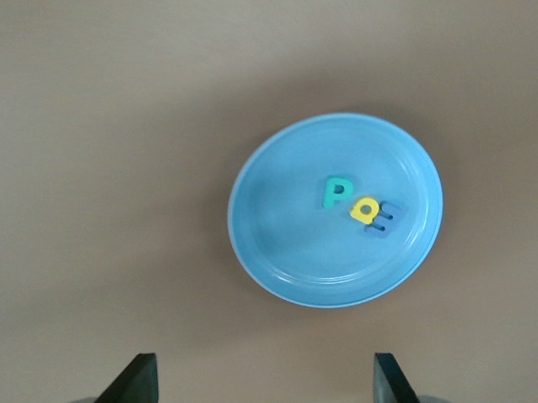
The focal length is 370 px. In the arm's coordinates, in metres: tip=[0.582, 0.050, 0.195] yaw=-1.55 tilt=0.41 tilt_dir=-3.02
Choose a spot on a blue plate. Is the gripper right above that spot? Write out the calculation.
Blue plate: at (269, 201)
Where the gripper would land: (268, 188)
Gap right in the picture ≈ 0.001 m
Gap up in the picture ≈ -0.013 m
Picture right, in the arm's axes = (cos(yaw), sin(yaw)) = (cos(-1.55), sin(-1.55)) = (0.021, -1.000)
Picture up, in the arm's axes = (-sin(yaw), cos(yaw)) = (1.000, 0.021)
Move = gap right * picture right + gap up * picture up = 0.001 * (0.021, -1.000) + (-0.013) * (1.000, 0.021) = (-0.013, -0.001) m
New position = tip + move = (0.582, 0.050) + (-0.013, -0.001) = (0.569, 0.049) m
Distance to move = sqrt((-0.013)^2 + (-0.001)^2) = 0.013 m
Lined up (within 0.02 m)? 0.013 < 0.02, so yes
